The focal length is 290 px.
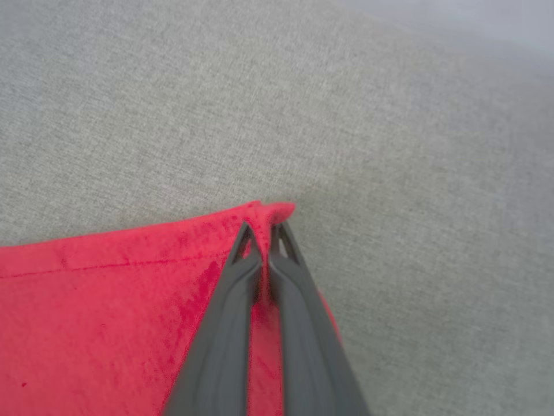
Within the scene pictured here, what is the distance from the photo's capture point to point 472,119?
188 millimetres

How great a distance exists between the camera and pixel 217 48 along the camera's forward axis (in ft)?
0.588

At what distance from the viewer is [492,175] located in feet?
0.583

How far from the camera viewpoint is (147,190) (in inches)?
6.03

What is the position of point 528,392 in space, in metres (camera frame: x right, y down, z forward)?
(0.138, 0.101, 0.152)

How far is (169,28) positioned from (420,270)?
217 mm

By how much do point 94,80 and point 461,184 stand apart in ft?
0.768

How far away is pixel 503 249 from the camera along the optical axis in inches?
6.58

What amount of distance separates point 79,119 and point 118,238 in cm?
7.6

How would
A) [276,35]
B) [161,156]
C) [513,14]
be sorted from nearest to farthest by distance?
[161,156] < [276,35] < [513,14]

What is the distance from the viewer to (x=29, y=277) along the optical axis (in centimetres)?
14.4

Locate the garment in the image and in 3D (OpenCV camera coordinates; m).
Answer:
[67,323], at (-0.110, 0.061, 0.140)

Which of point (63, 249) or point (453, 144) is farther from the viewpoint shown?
point (453, 144)

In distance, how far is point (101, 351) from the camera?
13.7cm

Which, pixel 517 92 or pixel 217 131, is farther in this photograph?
pixel 517 92

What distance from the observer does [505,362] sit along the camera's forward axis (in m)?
0.154

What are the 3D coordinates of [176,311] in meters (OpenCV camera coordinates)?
(-0.053, 0.054, 0.145)

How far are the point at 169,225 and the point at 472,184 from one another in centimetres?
18.1
